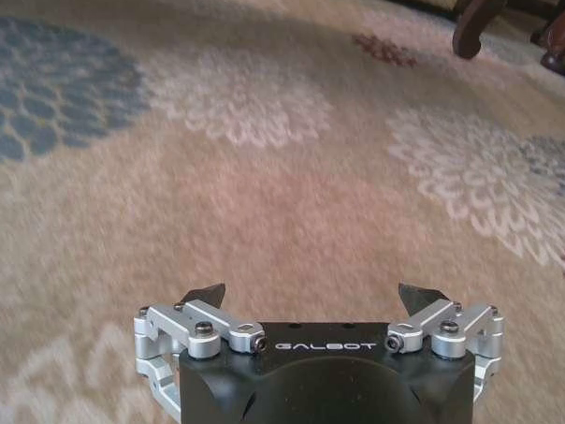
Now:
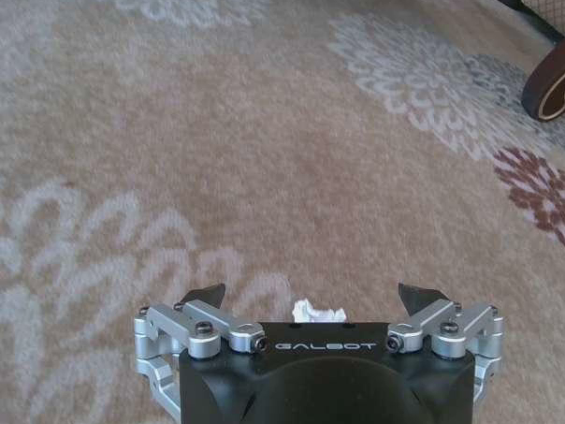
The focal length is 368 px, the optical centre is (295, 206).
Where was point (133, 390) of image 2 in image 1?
out of view
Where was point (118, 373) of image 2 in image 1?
out of view
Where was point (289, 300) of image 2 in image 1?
out of view
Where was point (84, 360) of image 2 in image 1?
out of view
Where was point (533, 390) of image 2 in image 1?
out of view
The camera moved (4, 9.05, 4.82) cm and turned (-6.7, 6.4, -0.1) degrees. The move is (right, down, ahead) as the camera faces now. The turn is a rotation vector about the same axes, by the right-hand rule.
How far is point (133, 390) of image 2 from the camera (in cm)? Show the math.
Same point in image 1: out of view, so can't triangulate
Estimated depth ≈ 21.5 cm
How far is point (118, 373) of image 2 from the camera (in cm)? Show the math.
Same point in image 1: out of view, so can't triangulate
Estimated depth ≈ 21.8 cm
